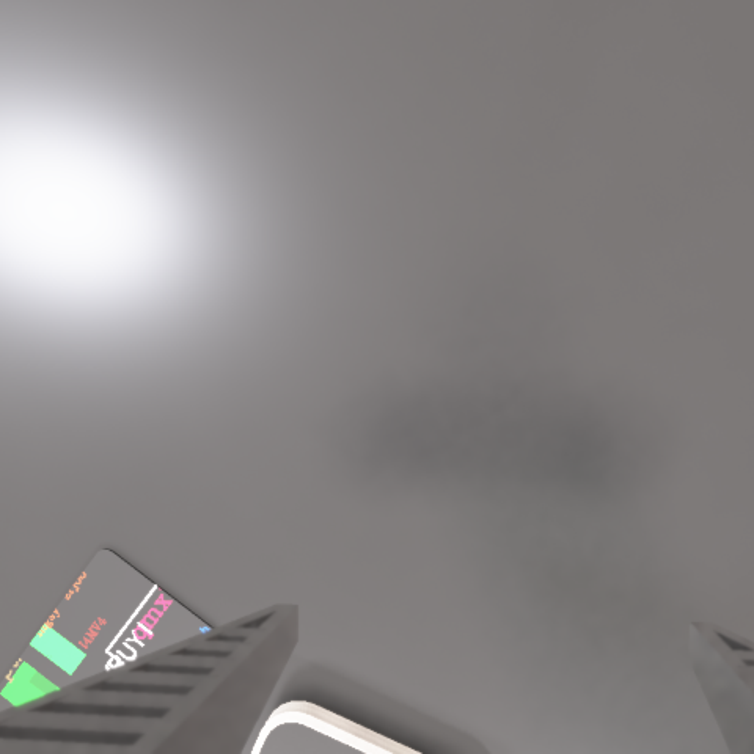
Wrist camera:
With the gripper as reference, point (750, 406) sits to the right.
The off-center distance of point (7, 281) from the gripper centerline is 134 millimeters to the left.
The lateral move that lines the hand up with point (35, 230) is 125 millimeters to the left.
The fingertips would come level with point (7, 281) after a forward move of 62 millimeters.
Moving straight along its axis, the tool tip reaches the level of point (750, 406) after 63 millimeters.
